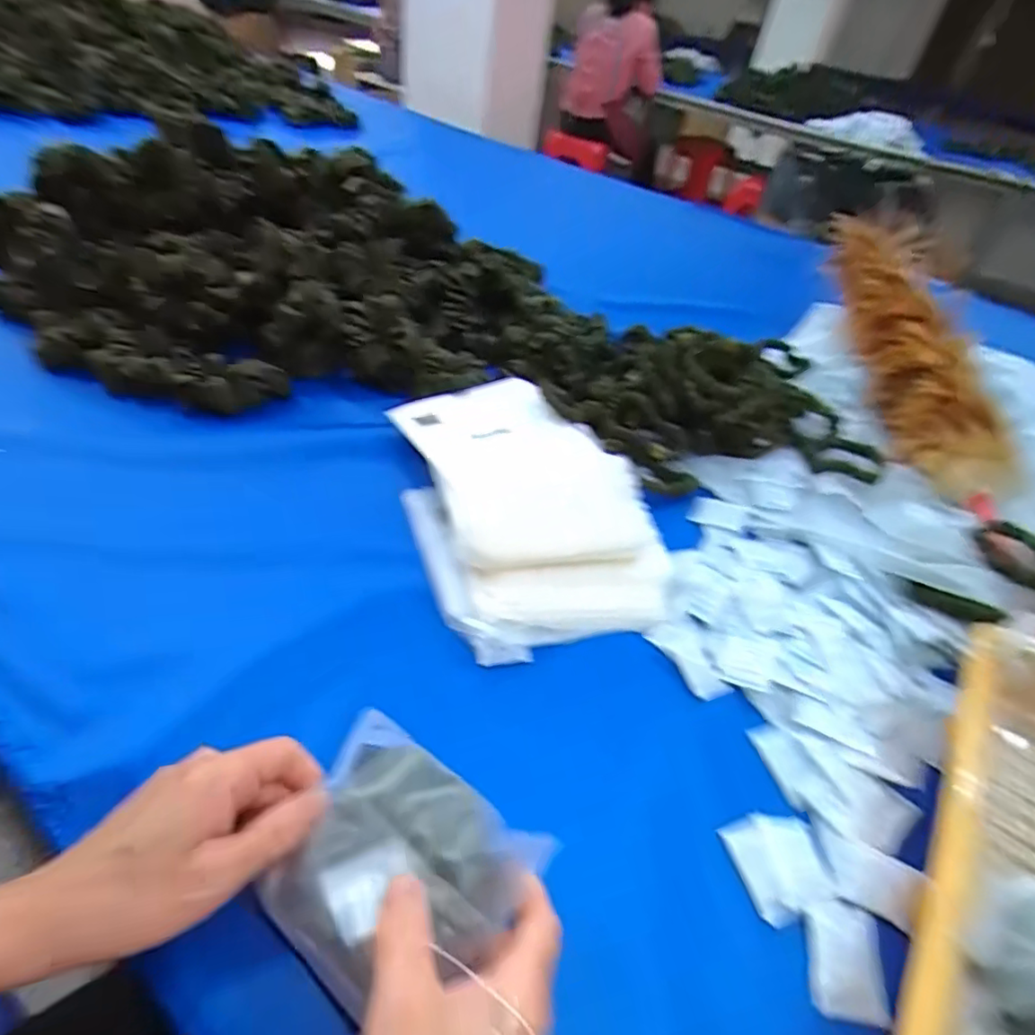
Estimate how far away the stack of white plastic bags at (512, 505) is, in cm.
49.4
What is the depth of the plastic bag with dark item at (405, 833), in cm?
26.7
